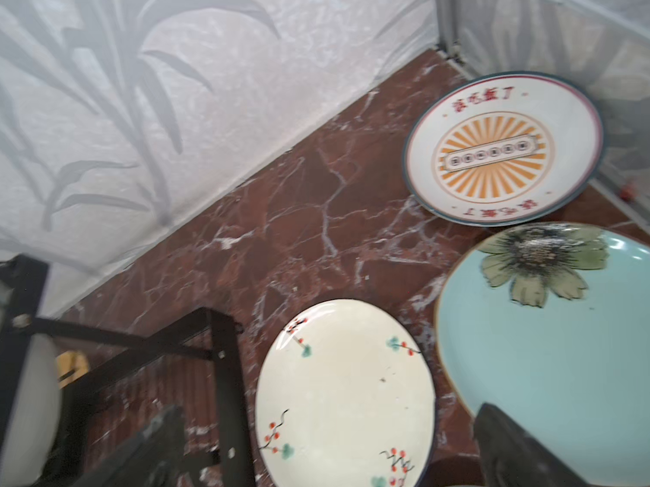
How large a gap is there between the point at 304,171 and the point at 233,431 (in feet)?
1.152

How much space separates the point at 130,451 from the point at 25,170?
0.575m

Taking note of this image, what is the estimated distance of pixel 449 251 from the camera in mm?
335

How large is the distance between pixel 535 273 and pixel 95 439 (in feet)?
2.104

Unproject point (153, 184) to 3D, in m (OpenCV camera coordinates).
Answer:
(-0.311, -0.099, 0.533)

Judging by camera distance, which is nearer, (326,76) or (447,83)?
(447,83)

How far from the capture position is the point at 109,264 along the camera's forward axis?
2.070 feet

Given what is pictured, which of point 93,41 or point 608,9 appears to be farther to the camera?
point 93,41

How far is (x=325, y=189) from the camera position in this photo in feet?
1.476

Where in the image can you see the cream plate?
(344, 393)

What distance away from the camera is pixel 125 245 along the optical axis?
0.610m

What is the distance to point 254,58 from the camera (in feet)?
1.447

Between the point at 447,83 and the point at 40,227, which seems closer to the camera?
the point at 447,83

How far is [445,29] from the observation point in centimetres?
47.1

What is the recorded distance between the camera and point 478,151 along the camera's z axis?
14.26 inches

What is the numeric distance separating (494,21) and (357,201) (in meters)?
0.296

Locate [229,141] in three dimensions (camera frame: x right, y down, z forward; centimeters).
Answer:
(-16.9, -16.8, 52.2)

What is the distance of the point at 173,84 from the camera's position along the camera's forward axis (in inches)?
17.02
